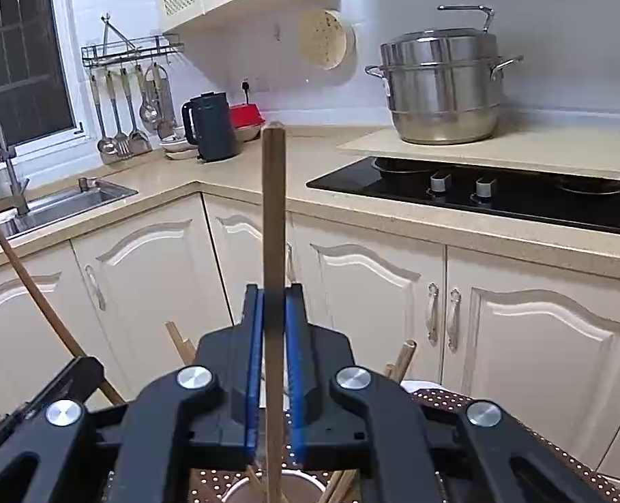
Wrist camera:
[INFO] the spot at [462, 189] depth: 777 millimetres
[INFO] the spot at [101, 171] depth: 1502 millimetres
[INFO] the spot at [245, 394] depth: 81 millimetres
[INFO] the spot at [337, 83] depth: 1419 millimetres
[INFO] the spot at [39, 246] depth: 923 millimetres
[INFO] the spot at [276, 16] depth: 1465 millimetres
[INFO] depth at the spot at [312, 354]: 93 millimetres
